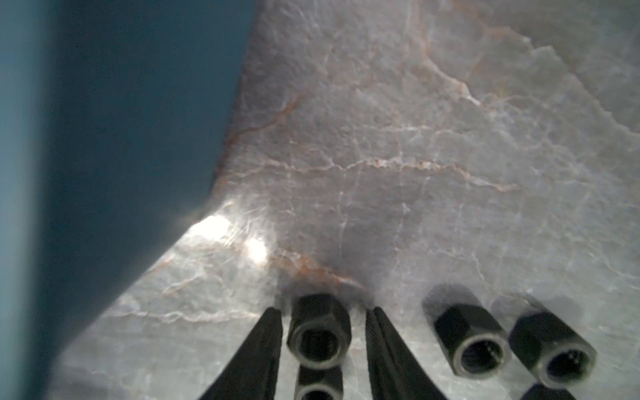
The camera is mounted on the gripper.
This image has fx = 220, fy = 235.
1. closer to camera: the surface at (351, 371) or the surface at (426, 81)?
the surface at (426, 81)
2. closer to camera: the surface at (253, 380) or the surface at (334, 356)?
the surface at (253, 380)
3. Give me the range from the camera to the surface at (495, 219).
3.4 inches
